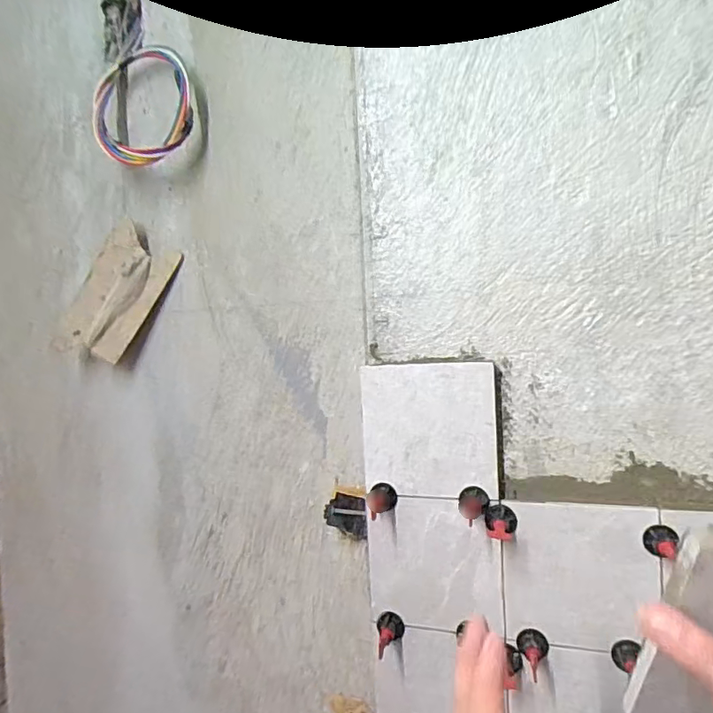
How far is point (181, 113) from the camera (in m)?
0.619
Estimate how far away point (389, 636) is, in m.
0.545
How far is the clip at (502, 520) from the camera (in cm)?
52.8
